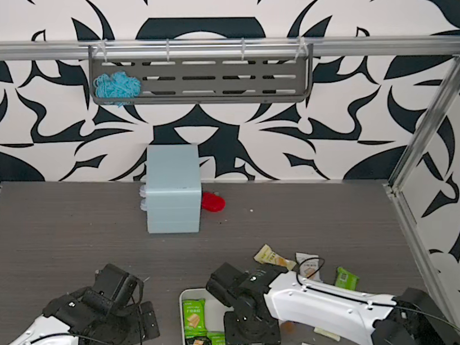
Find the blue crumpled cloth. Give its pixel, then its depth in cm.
(120, 87), 92.4 cm
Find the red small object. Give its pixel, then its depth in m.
(211, 202), 1.175 m
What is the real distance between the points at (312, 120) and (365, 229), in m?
0.33
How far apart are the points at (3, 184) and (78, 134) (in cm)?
28.6
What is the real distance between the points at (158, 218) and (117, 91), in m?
0.32
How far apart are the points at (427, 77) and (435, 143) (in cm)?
18.2
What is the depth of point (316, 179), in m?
1.25
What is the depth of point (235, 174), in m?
1.25
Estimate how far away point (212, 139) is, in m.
1.15
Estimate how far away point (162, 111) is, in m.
1.10
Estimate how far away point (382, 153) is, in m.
1.19
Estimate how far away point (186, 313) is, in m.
0.94
